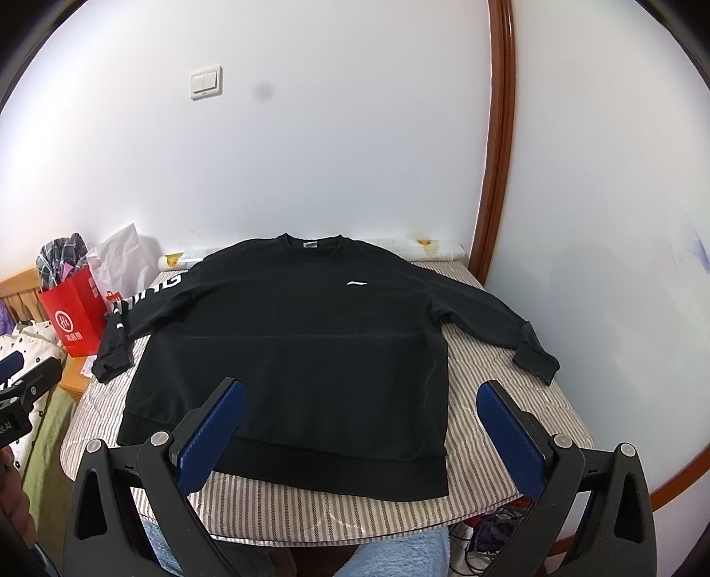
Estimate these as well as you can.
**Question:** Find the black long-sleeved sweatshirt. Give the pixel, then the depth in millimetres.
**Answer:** (293, 355), 431 mm

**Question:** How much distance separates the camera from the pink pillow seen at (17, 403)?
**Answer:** There isn't a pink pillow in this view.

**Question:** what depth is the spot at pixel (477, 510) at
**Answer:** Approximately 239 mm

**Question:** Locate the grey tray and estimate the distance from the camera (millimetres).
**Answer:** I don't see the grey tray anywhere in the frame.

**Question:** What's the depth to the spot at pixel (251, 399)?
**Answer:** Approximately 357 mm

